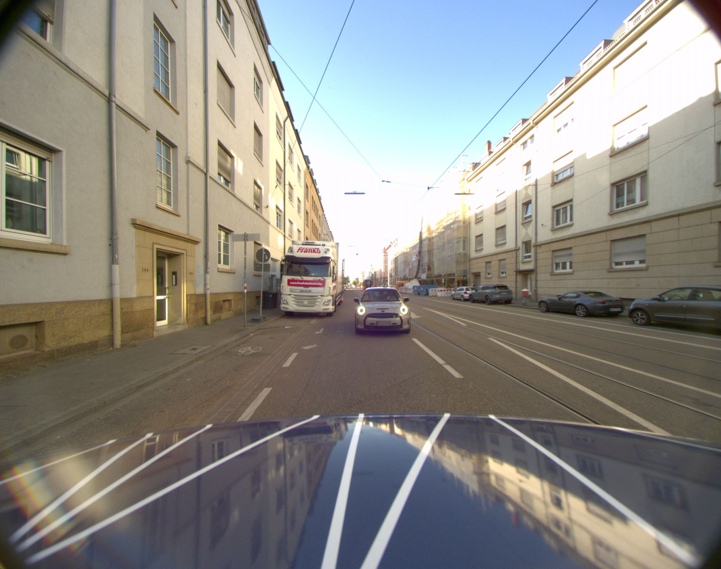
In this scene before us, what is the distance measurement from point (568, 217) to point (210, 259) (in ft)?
71.0

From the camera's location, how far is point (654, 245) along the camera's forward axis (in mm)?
12270

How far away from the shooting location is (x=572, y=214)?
17152mm

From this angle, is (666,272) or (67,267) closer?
(67,267)

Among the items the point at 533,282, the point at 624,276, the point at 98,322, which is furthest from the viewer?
the point at 533,282

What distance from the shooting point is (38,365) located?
4.24 m

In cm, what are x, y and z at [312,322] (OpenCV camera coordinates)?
(-223, 156, 1133)

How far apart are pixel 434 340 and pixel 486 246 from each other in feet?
78.6

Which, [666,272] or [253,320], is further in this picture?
[666,272]

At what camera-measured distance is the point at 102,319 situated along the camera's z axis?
533cm

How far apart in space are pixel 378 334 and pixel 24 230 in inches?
293

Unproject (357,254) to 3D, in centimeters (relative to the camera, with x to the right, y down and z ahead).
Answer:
(-62, -444, 3374)

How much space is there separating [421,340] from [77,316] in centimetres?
769

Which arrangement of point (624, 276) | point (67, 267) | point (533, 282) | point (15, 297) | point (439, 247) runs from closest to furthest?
point (15, 297)
point (67, 267)
point (624, 276)
point (533, 282)
point (439, 247)

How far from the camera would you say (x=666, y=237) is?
11.8 meters

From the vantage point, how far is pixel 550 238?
18736 mm

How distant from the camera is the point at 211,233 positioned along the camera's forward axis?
949 centimetres

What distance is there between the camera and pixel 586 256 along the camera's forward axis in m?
15.8

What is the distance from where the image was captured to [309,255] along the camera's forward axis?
11632mm

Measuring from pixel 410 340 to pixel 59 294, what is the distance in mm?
7608

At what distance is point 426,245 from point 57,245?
1664 inches

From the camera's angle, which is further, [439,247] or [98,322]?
[439,247]

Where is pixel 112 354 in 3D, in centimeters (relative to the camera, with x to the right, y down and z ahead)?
(-533, 144, 542)
